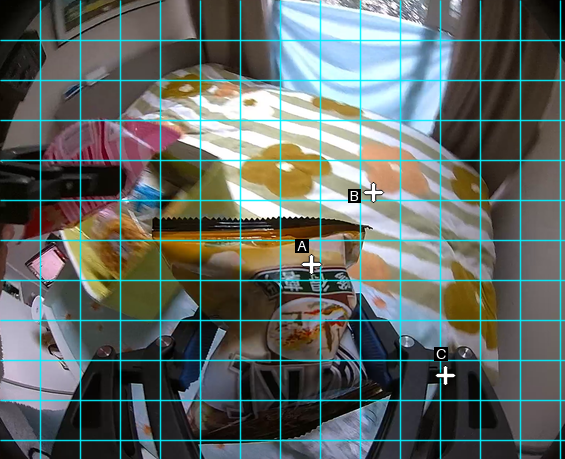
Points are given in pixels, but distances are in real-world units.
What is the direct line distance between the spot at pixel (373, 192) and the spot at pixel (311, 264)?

~0.655 m

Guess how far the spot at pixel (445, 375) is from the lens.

I'd say 0.052 m.

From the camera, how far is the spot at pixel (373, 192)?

Its depth is about 0.661 m.

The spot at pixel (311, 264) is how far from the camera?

0.084 m.

